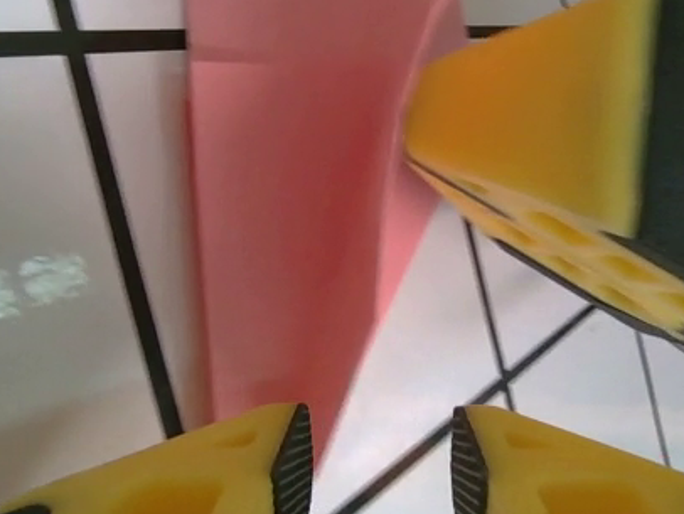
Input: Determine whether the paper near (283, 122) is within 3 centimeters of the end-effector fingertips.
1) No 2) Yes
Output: 1
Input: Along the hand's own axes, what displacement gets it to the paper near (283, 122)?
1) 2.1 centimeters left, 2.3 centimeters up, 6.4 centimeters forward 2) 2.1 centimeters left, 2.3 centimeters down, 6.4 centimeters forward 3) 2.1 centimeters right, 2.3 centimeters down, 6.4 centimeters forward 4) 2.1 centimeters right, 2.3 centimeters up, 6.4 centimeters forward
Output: 1
